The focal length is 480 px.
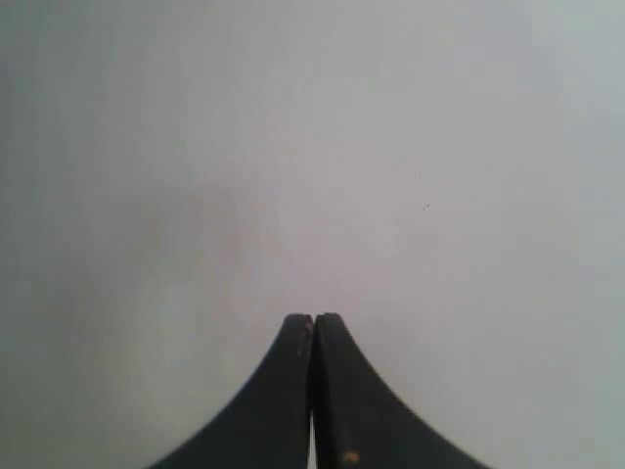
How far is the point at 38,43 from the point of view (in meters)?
0.297

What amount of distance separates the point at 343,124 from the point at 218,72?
8.3 cm

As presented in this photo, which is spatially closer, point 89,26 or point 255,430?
point 255,430

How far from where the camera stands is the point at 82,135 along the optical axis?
295 mm

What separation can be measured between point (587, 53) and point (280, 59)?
18.3 centimetres

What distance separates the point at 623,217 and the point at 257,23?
0.806 feet

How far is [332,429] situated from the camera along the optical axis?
72 millimetres

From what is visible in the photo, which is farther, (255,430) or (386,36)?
(386,36)

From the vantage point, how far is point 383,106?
0.290 m

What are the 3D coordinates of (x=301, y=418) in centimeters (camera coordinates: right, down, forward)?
(-0.2, 2.8, 7.5)

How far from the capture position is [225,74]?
294 mm

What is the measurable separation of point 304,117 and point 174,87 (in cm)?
8.2

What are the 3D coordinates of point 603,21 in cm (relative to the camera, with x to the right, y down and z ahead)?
(17.4, -12.8, 28.6)

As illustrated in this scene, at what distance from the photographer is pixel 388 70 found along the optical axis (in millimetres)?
291

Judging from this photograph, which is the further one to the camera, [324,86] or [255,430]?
[324,86]

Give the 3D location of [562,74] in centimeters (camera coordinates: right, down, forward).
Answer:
(14.9, -9.5, 28.6)

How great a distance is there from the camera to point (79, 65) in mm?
296

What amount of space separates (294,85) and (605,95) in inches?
7.26

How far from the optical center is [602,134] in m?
0.285

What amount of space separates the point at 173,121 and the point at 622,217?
0.272 metres

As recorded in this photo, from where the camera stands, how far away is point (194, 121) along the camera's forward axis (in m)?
0.294
